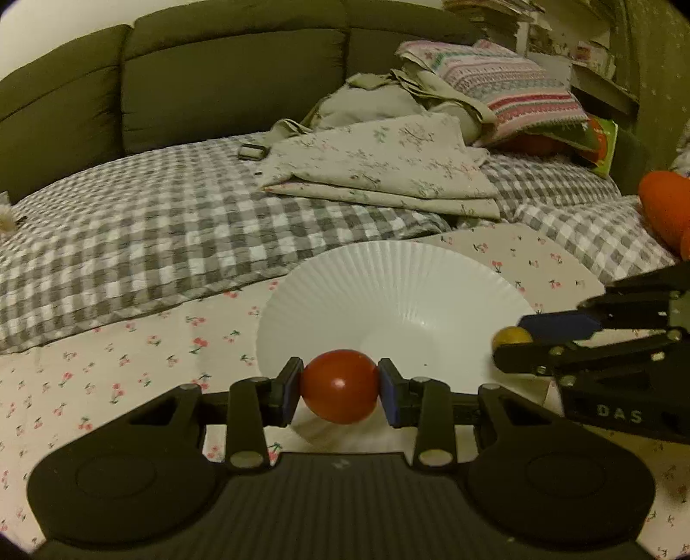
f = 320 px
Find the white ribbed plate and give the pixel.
[388, 284]
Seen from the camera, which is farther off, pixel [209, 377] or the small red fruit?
pixel [209, 377]
